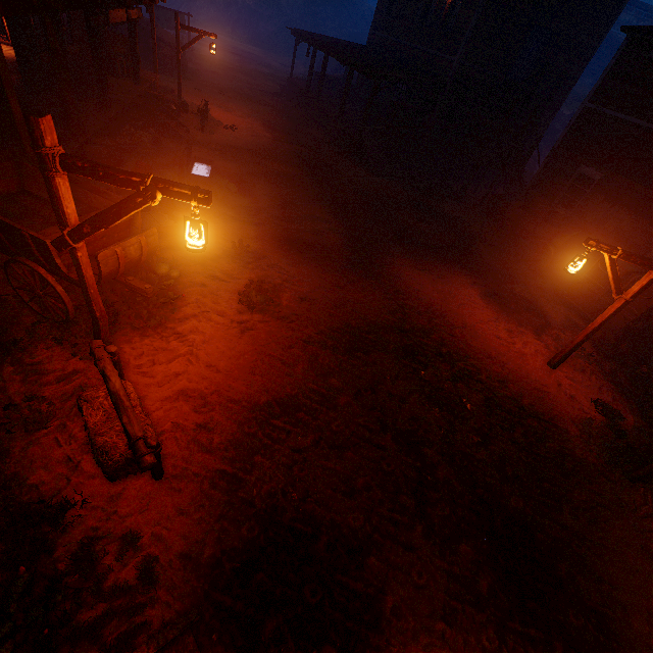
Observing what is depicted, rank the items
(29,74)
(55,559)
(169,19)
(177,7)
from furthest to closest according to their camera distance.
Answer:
1. (177,7)
2. (169,19)
3. (29,74)
4. (55,559)

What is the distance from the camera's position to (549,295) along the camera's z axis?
36.4 feet

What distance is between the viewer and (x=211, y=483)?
4301 mm

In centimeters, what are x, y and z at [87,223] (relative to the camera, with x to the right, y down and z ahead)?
(-259, -111, 353)

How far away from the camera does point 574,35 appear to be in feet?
52.6

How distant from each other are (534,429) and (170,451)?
6.64 metres

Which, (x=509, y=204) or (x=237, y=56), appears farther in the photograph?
(x=237, y=56)

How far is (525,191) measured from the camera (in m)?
14.5

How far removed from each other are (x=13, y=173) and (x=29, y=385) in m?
4.14

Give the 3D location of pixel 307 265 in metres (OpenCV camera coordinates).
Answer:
(-0.50, -1.60, 8.62)

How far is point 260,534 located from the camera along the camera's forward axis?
4043 millimetres

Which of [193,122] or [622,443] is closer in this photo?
[622,443]

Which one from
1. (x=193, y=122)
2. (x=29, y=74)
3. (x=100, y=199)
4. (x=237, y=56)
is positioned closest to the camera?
(x=100, y=199)

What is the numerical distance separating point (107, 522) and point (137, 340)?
9.26 ft

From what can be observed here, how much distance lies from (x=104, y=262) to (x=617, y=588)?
8.77 meters

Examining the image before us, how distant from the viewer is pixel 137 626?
3.21m

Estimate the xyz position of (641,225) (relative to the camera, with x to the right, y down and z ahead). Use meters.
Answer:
(10.55, -3.37, 10.95)

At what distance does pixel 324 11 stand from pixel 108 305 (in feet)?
199

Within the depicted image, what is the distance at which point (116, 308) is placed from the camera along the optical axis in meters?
5.88

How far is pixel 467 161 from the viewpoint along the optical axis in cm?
1884

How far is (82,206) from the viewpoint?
5.91 m

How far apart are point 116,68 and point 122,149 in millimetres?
5301

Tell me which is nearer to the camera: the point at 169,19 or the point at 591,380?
the point at 591,380
